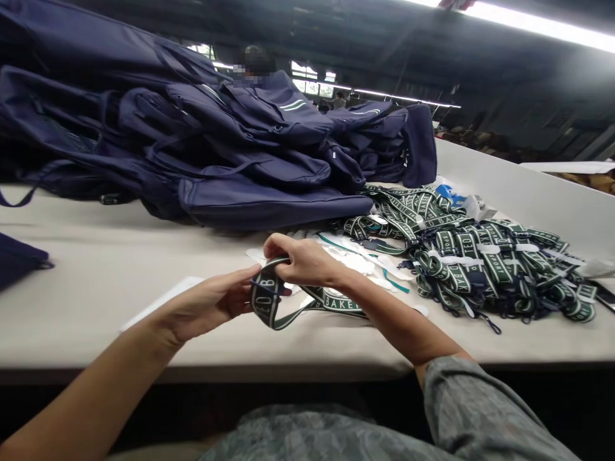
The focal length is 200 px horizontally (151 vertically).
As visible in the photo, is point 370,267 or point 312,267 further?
point 370,267

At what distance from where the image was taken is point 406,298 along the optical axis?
466 mm

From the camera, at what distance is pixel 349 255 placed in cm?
57.5

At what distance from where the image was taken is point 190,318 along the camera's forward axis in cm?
24.0

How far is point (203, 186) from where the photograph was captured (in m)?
0.538

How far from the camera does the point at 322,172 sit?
71.6cm

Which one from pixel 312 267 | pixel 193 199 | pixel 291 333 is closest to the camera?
pixel 312 267

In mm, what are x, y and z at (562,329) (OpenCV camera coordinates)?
(632, 330, 402)

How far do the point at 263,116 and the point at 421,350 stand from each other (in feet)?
2.727

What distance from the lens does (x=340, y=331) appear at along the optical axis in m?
0.399

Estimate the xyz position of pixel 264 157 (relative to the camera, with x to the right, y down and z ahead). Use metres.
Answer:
(-0.129, -0.300, 0.657)

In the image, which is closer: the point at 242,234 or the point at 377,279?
the point at 377,279

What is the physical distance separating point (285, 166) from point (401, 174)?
0.766 metres

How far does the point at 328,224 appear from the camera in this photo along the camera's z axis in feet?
2.282

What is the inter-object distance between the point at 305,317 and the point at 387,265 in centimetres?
28.2

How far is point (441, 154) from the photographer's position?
1.176 metres

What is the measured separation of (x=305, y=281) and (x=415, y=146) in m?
1.124

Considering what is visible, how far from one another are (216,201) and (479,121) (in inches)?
376.04

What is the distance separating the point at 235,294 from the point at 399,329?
23.2 centimetres

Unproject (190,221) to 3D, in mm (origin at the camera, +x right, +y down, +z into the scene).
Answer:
(-364, -36, 710)

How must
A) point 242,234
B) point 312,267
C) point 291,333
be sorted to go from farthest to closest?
1. point 242,234
2. point 291,333
3. point 312,267

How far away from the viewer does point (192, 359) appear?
389 millimetres

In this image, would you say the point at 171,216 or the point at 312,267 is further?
the point at 171,216
